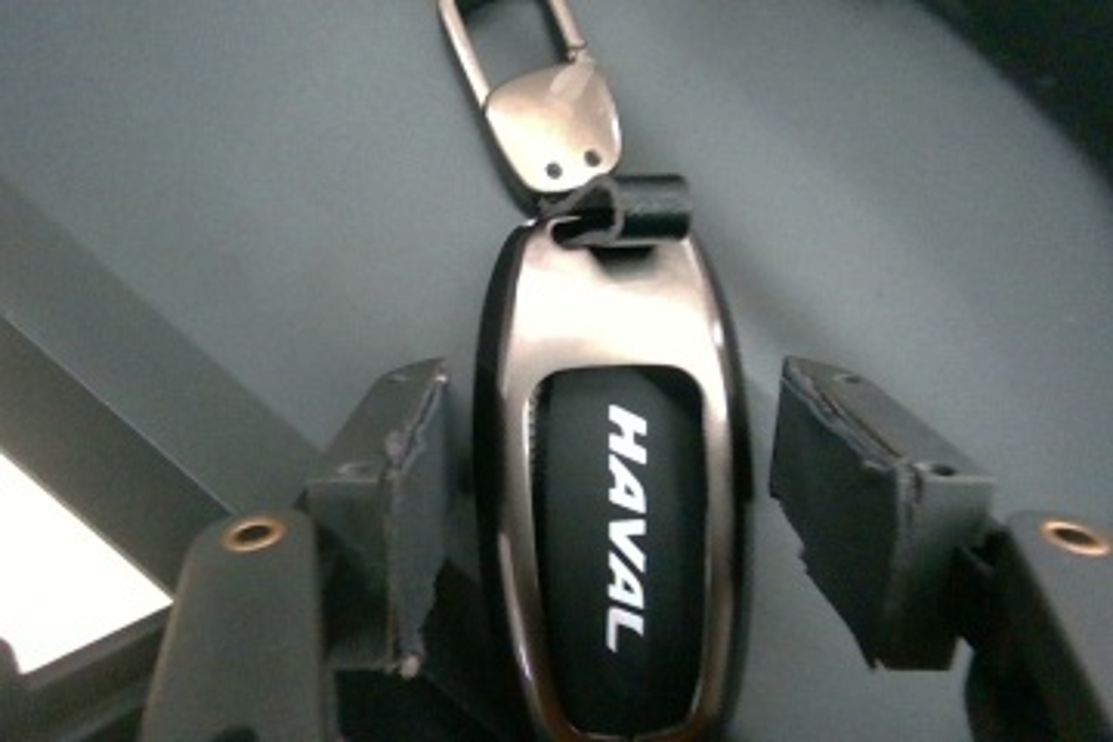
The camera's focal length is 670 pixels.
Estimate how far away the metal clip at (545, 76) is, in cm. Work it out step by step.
Physical size ≈ 2.1 cm
Endpoints: (480, 107), (589, 56)
Apparent size = √((589 − 480)² + (107 − 56)²) = 120 px
Distance from the camera = focal length × physical size / apparent size = 670 × 2.1 / 120 = 11.7 cm
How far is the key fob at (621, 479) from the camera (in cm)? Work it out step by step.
Physical size ≈ 3.5 cm
Endpoints: (477, 479), (749, 479)
Apparent size = 749 − 477 = 272 px
Distance from the camera = focal length × physical size / apparent size = 670 × 3.5 / 272 = 8.6 cm
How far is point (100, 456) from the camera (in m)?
0.10
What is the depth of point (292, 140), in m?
0.12
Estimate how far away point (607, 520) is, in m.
0.09
